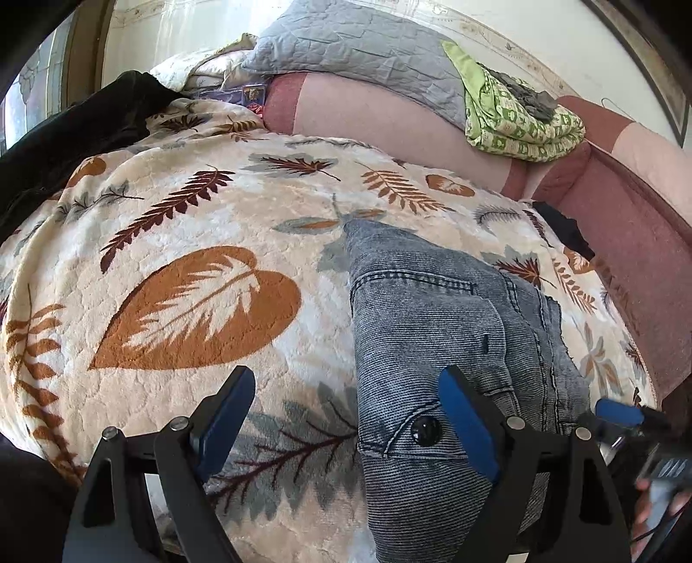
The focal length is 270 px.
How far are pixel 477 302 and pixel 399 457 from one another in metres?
0.109

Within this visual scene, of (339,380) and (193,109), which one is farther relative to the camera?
(193,109)

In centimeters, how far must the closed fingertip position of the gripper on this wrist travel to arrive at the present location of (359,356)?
1.3

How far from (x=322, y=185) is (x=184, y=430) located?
33.6 cm

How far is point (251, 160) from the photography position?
14.15 inches

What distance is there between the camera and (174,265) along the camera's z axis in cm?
18.1

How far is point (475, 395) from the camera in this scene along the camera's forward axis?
0.280ft

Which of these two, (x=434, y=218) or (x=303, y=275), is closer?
(x=303, y=275)

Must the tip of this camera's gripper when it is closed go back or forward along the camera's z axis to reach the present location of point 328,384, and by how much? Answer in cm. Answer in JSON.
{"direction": "forward", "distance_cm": 2.1}

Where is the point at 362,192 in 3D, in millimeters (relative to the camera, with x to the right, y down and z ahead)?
(25, -149, 355)

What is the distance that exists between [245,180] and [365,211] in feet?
0.529

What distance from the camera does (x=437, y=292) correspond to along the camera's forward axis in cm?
15.8

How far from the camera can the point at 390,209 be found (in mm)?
338

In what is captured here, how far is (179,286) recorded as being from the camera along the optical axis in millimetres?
169

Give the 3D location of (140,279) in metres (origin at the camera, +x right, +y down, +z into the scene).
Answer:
(-0.159, -0.014, 0.161)

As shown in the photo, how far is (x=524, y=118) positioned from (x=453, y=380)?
2.312 feet

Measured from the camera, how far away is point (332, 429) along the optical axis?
13.4 cm

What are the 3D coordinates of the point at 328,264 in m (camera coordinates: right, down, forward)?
(-0.014, -0.029, 0.229)

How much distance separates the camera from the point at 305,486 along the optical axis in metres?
0.111

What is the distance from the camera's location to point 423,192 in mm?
411

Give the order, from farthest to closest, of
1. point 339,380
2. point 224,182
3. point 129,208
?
point 224,182, point 129,208, point 339,380

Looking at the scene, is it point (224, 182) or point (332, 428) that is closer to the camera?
point (332, 428)

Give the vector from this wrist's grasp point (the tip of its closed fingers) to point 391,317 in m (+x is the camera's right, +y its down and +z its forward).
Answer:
(0.026, -0.024, 0.014)

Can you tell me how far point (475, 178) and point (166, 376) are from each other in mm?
790

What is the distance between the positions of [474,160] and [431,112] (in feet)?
0.574

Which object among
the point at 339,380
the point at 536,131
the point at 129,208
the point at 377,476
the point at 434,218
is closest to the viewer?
the point at 377,476

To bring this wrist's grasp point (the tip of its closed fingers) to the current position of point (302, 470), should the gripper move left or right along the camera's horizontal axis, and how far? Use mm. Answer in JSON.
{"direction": "left", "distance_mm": 22}
